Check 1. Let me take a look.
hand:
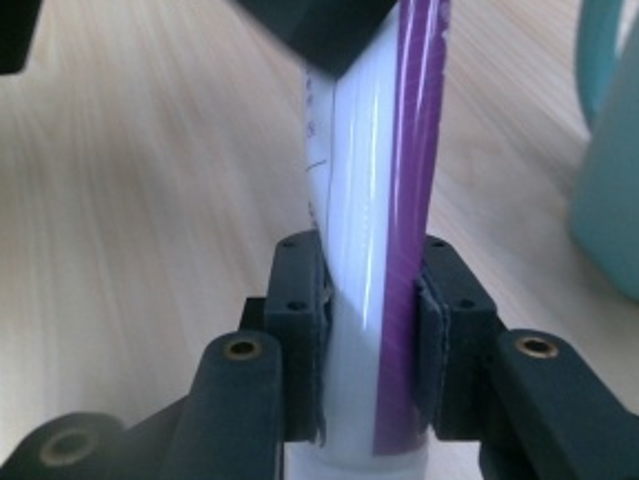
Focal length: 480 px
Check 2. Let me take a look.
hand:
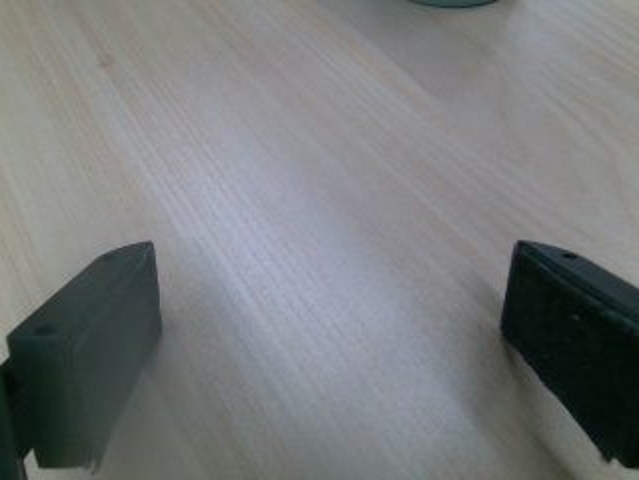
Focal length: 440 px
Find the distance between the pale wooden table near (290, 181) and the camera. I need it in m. 0.123 m
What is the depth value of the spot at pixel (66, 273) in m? 0.106 m
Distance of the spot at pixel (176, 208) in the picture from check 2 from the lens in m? 0.117 m
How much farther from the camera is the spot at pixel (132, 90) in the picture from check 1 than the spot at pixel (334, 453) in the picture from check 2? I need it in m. 0.174 m
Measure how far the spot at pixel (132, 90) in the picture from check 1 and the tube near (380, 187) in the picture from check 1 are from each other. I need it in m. 0.227 m
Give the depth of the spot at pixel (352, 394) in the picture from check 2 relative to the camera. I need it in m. 0.096 m
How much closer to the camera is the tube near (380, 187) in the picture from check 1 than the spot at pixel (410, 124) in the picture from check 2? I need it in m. 0.051 m
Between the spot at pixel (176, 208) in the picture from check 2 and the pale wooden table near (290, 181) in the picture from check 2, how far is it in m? 0.032 m
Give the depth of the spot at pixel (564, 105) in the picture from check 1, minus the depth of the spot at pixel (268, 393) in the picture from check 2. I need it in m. 0.127 m
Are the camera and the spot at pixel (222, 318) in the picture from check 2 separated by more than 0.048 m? yes
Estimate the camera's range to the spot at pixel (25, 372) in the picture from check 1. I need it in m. 0.177 m
